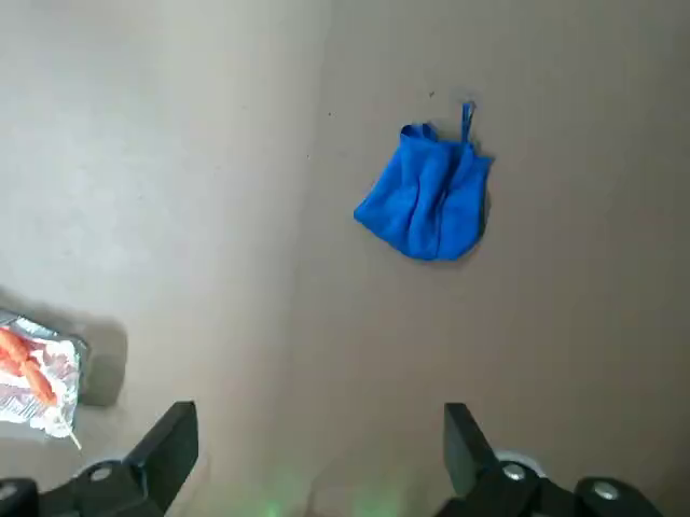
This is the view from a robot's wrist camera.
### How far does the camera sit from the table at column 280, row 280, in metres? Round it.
0.56 metres

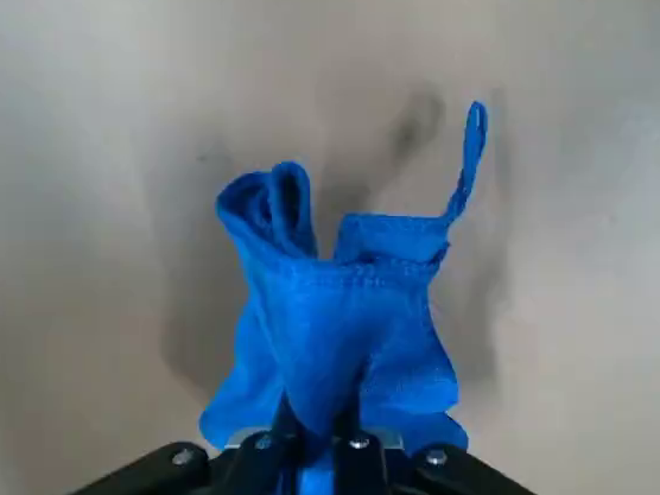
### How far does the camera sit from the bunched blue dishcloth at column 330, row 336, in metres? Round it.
0.12 metres

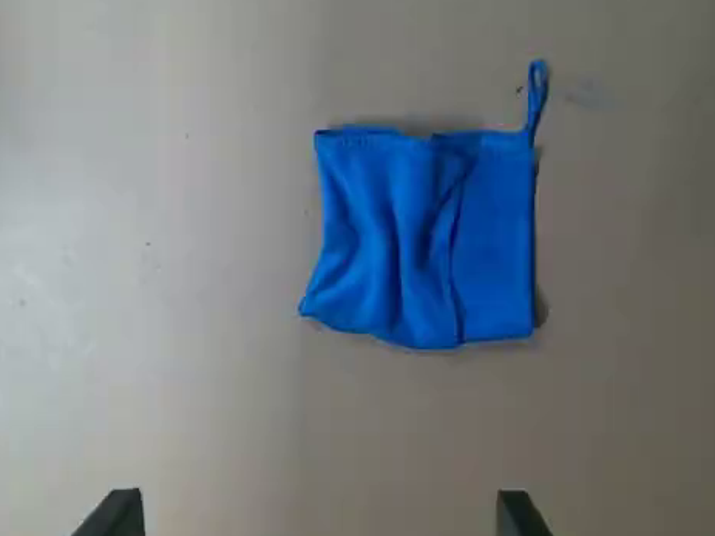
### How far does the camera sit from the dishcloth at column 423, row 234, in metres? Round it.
0.40 metres

